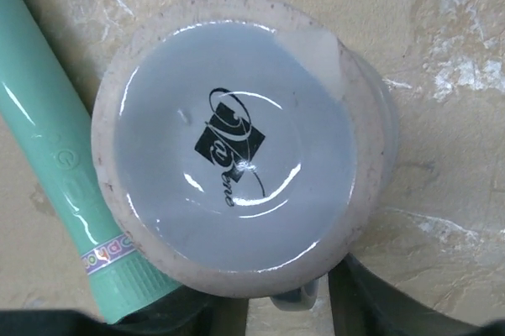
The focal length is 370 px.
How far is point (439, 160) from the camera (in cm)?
16.0
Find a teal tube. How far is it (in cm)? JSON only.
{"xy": [32, 91], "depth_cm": 15.6}
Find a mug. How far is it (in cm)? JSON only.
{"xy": [244, 129], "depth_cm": 7.8}
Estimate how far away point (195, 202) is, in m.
0.081
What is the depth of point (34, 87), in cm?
15.7
